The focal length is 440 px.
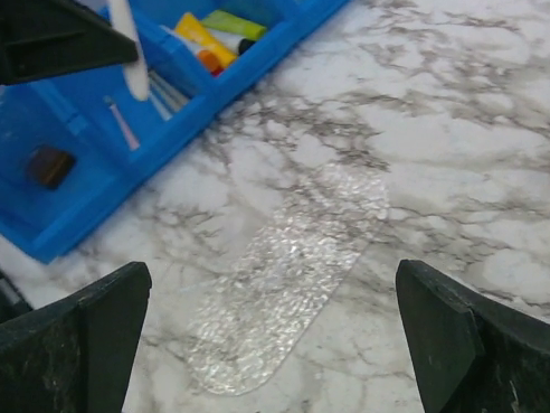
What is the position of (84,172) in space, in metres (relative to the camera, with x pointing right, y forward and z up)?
(-0.279, 0.656, 0.049)

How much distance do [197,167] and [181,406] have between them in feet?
0.97

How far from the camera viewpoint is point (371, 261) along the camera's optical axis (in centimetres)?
44.6

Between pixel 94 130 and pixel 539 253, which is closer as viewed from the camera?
pixel 539 253

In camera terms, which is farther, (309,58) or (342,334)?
(309,58)

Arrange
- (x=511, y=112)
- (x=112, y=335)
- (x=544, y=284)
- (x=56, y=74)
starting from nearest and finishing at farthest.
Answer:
(x=112, y=335)
(x=56, y=74)
(x=544, y=284)
(x=511, y=112)

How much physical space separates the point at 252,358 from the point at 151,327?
129 millimetres

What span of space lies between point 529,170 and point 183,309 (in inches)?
15.55

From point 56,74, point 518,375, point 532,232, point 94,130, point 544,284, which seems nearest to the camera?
point 518,375

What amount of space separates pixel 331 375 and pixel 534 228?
0.24 m

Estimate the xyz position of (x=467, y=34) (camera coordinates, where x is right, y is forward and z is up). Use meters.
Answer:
(0.248, 0.556, 0.221)

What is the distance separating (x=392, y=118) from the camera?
1.729ft

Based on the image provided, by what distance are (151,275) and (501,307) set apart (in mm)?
479

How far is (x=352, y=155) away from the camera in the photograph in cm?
51.9

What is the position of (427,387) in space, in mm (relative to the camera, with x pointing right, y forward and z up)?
(41, 116, -49)

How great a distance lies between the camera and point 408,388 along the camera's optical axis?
37.6cm

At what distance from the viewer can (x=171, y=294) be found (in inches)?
19.90

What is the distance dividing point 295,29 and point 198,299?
383mm

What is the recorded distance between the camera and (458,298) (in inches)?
3.98

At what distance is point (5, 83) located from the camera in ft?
0.96

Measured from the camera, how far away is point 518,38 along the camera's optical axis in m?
0.53

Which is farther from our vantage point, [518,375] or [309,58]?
[309,58]

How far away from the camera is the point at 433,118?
50.8cm
